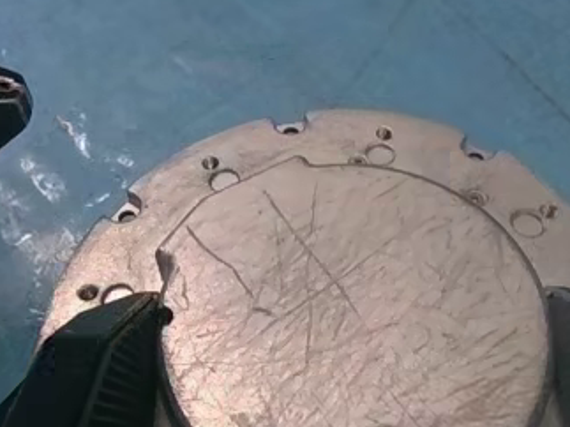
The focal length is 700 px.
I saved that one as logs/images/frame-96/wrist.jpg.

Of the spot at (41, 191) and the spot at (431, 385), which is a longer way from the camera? The spot at (41, 191).
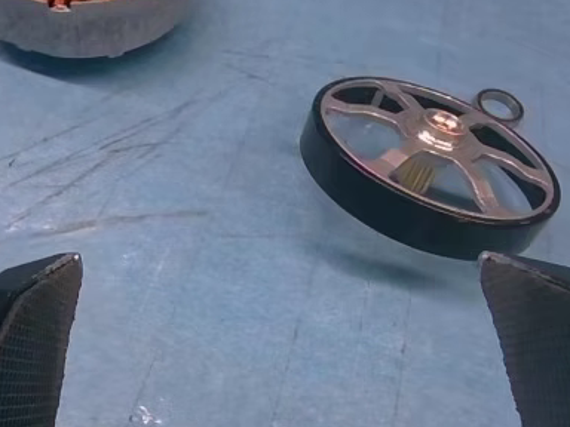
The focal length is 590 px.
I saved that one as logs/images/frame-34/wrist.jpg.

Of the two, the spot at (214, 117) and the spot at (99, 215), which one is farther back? The spot at (214, 117).
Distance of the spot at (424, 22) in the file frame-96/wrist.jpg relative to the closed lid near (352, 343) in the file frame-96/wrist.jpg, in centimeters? 13.3 cm.
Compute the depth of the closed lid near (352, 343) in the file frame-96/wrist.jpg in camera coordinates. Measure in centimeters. 9.7 cm.
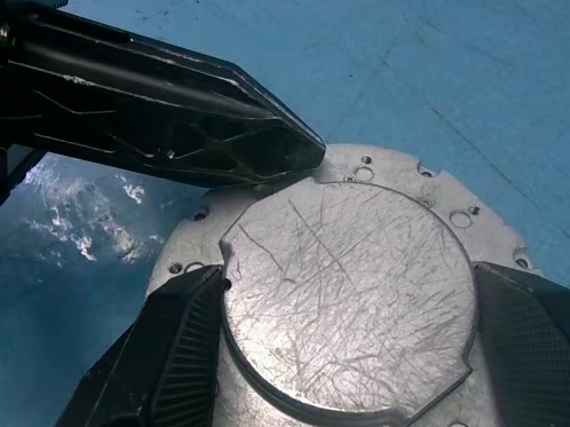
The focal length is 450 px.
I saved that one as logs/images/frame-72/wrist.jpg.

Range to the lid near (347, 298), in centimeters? 9.7 cm.
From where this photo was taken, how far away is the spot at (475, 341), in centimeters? 9.4 cm.
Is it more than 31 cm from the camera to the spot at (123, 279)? No.
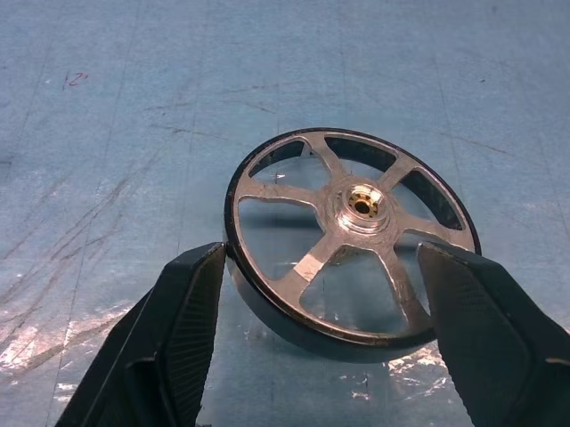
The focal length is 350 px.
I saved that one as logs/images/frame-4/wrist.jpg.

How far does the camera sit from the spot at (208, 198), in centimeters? 15.6 cm.
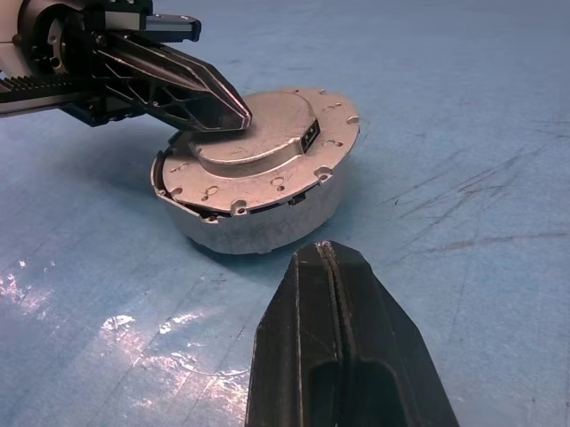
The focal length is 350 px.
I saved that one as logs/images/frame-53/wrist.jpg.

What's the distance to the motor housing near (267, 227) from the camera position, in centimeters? 14.3 cm.
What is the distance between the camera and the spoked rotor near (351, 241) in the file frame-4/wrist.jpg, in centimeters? 11.1 cm.
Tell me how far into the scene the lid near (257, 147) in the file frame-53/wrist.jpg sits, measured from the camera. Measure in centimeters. 14.6 cm.
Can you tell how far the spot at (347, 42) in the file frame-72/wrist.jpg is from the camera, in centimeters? 21.4 cm.
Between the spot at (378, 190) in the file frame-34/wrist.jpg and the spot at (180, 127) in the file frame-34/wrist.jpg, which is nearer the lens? The spot at (378, 190) in the file frame-34/wrist.jpg.
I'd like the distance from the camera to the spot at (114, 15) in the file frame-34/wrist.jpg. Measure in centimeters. 21.8 cm.
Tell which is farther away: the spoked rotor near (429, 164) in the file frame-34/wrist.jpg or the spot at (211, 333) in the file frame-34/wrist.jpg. The spoked rotor near (429, 164) in the file frame-34/wrist.jpg.
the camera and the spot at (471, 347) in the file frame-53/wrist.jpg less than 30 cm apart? Yes.
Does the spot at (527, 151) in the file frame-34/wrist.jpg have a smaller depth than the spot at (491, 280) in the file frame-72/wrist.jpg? No.
